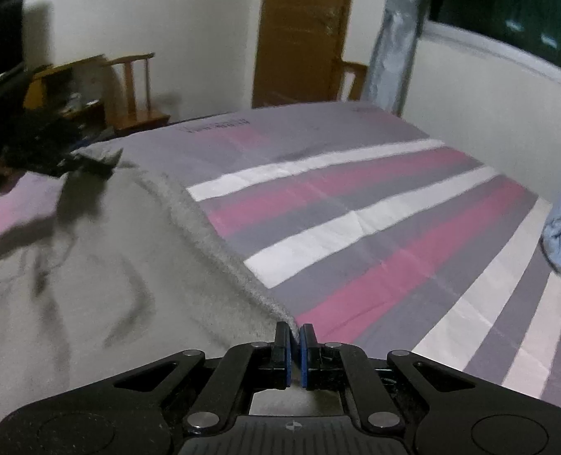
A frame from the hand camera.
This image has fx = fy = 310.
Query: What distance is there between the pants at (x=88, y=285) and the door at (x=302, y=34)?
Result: About 192.8 centimetres.
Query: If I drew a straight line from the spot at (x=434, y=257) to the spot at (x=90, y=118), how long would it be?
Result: About 194.2 centimetres.
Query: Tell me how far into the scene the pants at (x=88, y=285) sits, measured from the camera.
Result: About 27.9 centimetres.
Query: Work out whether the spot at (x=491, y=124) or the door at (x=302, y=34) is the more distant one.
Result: The door at (x=302, y=34).
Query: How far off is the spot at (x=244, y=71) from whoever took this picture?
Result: About 217.4 centimetres.
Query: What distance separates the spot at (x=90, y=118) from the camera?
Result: About 153.8 centimetres.
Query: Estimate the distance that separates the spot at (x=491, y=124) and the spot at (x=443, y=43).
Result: About 45.9 centimetres.
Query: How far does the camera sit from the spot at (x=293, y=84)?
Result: About 188.1 centimetres.
